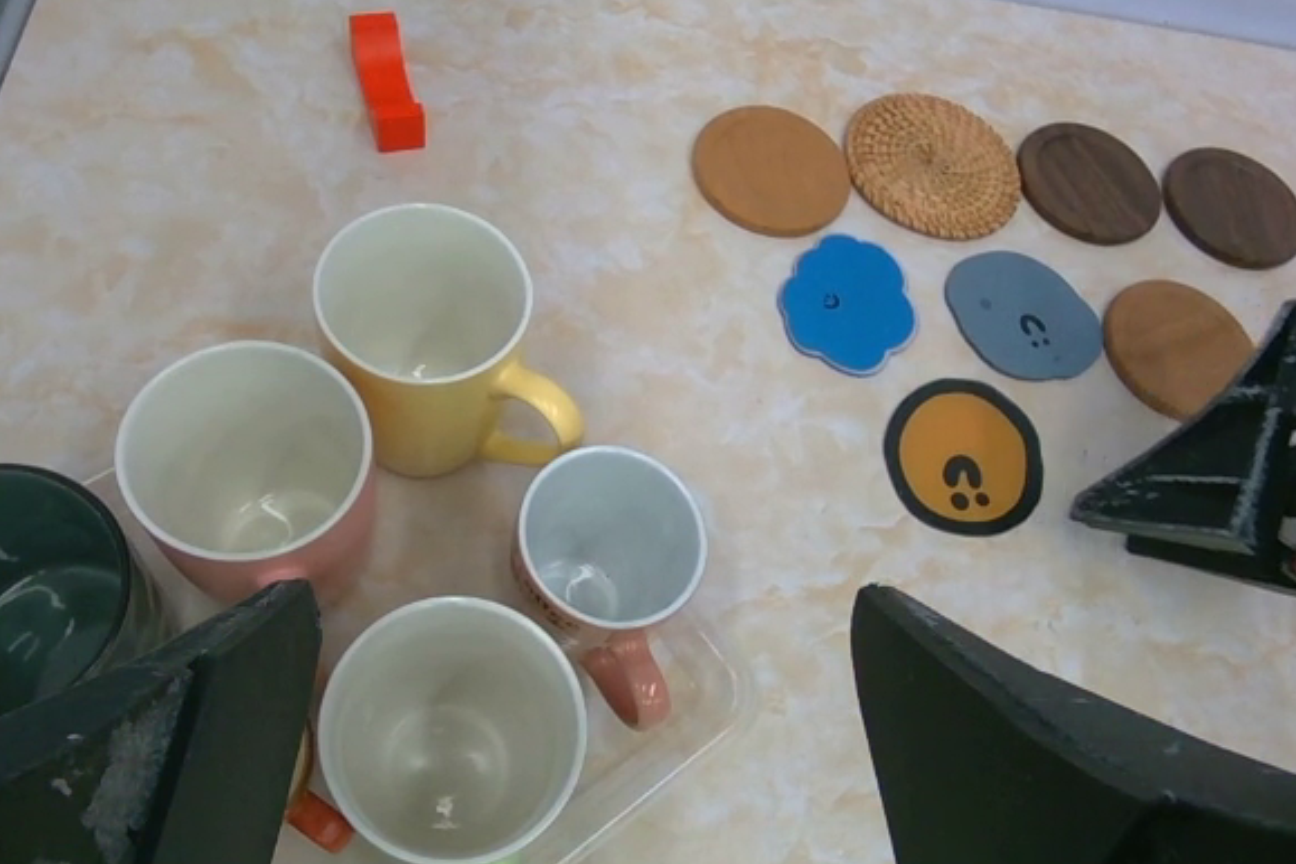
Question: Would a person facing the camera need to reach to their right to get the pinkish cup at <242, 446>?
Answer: Yes

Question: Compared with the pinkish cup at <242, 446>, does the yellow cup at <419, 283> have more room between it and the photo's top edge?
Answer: No

